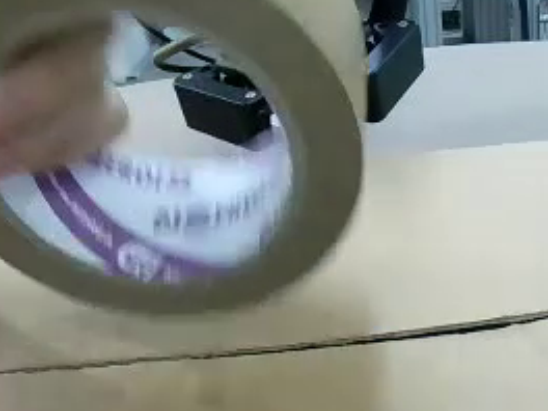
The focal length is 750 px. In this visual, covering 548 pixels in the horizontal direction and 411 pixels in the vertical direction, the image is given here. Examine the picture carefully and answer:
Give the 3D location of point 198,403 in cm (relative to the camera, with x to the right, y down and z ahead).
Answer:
(-2.1, 5.4, 20.2)

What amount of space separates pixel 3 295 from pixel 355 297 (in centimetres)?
13.6

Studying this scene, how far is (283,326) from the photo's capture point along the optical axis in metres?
0.23

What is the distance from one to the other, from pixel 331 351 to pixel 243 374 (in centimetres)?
2.7

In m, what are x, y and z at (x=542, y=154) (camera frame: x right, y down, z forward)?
(0.115, -0.024, 0.309)

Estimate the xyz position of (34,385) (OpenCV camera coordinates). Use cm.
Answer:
(-7.5, 5.4, 22.1)

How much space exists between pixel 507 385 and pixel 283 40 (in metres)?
0.11

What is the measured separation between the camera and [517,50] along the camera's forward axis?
750 millimetres

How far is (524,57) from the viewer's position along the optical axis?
731 mm

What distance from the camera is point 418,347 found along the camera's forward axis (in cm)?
21.4

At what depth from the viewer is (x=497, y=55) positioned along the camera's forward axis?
0.74 metres

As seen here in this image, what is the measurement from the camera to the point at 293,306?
24.2cm

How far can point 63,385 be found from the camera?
22.2cm

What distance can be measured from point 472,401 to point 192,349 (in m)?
0.09

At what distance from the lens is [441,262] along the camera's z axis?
250 millimetres

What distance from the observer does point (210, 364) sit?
0.727 ft

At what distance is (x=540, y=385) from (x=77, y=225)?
0.15 metres
